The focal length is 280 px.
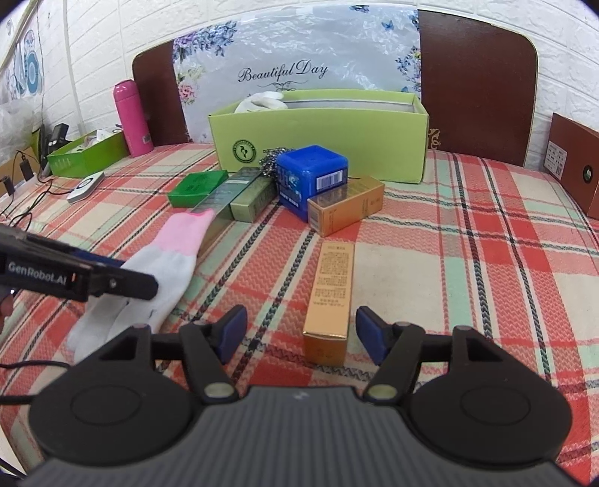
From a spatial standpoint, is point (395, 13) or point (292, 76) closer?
point (395, 13)

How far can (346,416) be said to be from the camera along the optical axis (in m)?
0.048

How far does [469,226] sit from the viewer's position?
0.249 meters

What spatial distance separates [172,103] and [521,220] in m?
0.680

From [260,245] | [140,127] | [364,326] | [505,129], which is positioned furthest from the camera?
[140,127]

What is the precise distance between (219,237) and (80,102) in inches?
35.68

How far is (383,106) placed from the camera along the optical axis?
396 mm

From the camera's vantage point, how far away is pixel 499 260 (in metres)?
0.205

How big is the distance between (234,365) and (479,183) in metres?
0.348

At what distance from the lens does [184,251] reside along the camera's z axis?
0.709 ft

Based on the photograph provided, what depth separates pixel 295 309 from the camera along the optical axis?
190 mm

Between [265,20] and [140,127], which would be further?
[140,127]

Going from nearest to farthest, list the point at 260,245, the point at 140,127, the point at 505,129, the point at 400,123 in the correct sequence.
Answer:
the point at 260,245
the point at 400,123
the point at 505,129
the point at 140,127

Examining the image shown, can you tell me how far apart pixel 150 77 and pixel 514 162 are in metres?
0.785

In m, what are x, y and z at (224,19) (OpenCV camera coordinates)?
(-0.149, -0.439, 0.403)

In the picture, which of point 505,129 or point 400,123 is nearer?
point 400,123

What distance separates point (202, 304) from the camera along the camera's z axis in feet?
0.650

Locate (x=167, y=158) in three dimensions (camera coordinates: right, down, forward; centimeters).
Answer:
(-26.0, -16.5, 48.8)

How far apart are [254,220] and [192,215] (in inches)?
2.52

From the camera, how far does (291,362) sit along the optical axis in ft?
0.516

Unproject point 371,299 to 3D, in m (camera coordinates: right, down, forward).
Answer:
(0.052, 0.041, 0.192)

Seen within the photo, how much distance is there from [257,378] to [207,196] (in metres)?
0.208

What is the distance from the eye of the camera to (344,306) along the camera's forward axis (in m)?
0.151
